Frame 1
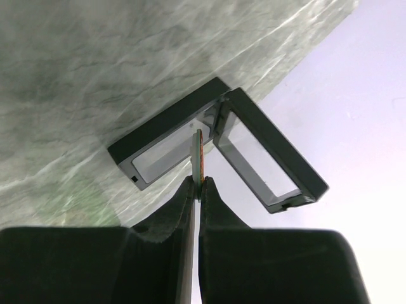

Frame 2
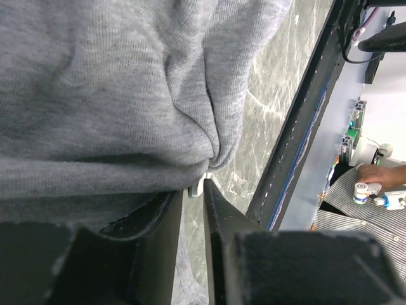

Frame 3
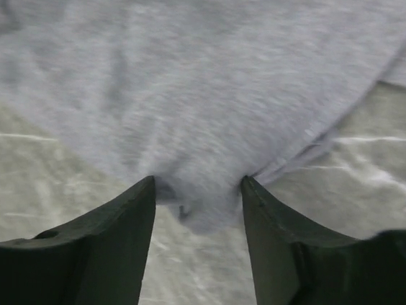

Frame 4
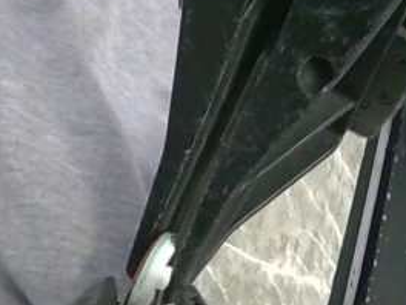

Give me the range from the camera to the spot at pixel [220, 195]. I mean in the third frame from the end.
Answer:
about 11.2 centimeters
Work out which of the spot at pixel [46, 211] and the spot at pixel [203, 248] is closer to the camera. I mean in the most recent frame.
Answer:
the spot at pixel [203, 248]
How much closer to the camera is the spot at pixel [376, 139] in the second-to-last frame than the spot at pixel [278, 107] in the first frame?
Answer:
11.3 centimeters
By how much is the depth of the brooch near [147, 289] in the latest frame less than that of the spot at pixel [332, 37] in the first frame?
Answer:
10.5 centimeters
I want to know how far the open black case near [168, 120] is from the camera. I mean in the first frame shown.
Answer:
about 12.2 centimeters
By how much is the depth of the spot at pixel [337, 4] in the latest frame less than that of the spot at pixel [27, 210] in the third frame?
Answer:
12.8 centimeters
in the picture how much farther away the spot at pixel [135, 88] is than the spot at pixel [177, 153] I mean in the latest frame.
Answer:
about 19.1 centimeters
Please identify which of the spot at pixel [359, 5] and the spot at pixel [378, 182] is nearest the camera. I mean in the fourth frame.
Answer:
the spot at pixel [359, 5]
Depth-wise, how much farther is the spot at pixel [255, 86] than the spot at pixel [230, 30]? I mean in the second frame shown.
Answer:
about 10.0 centimeters
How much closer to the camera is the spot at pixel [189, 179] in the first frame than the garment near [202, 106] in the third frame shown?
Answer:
3.2 centimeters
